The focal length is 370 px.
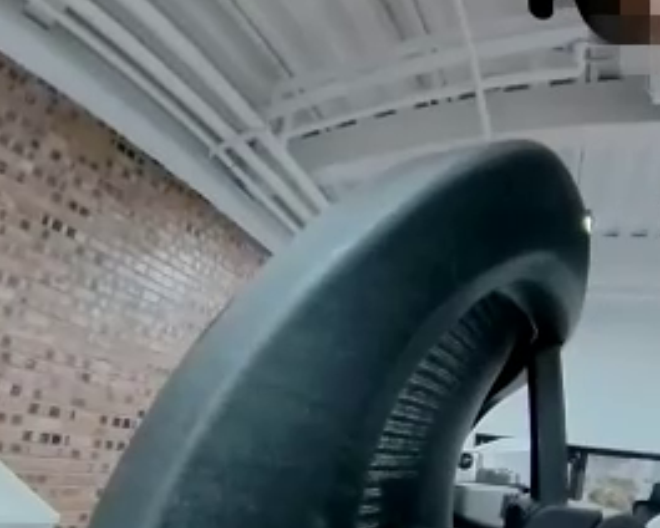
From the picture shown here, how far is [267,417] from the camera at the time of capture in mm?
61

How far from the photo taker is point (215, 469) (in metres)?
0.05

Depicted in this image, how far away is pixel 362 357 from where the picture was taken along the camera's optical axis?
75 millimetres

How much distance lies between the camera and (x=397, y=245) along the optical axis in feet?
0.26

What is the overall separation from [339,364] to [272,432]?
18 millimetres

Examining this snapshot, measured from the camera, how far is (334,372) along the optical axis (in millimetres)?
71

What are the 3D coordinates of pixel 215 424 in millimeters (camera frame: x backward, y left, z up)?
(-55, 18, -26)

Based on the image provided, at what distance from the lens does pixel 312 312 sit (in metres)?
0.07

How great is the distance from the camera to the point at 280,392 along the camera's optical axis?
0.208ft

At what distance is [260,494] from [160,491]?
19 millimetres

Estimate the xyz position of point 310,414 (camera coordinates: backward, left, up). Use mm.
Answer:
(-67, 3, -28)

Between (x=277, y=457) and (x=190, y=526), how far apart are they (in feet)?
0.07

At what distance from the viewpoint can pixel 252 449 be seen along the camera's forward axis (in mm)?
58

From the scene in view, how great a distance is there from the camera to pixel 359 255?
0.07m

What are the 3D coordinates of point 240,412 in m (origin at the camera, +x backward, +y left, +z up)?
(-0.058, 0.014, -0.025)
